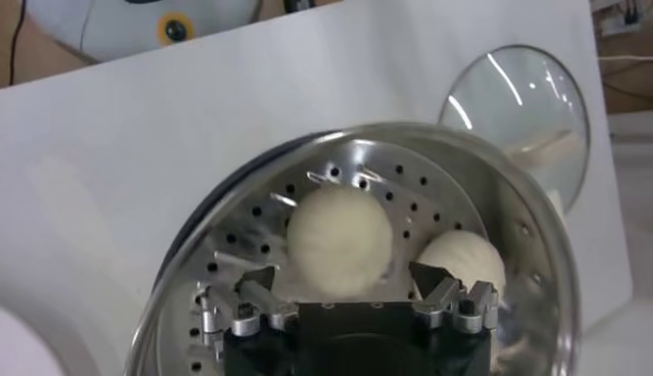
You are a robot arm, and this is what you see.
(1) Using depth, how far is the baozi near (338,235) from the point at (478,243)? Tell me briefly.
Solution: Just about 133 mm.
(2) For this image, determine the depth of the baozi near (338,235). Answer in a sentence.
Solution: It's about 210 mm away.
(3) What's the distance from my viewpoint to the point at (275,325)? Tell me briefly.
Solution: Roughly 146 mm.
(4) Let me know the depth of the point at (187,172). Answer in a sentence.
Solution: It's 351 mm away.
